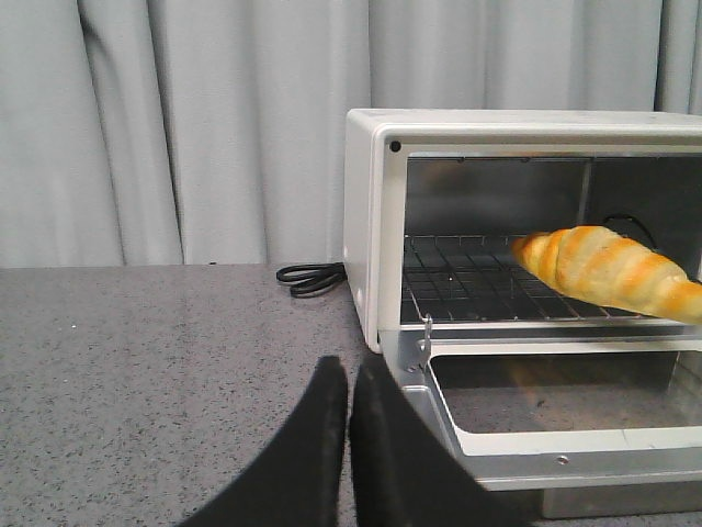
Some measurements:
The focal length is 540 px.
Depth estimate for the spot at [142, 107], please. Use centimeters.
63.0
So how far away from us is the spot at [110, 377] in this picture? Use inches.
17.2
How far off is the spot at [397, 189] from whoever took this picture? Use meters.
0.395
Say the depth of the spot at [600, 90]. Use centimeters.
70.9
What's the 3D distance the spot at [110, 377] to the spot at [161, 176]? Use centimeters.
29.3
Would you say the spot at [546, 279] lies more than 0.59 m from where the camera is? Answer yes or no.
no
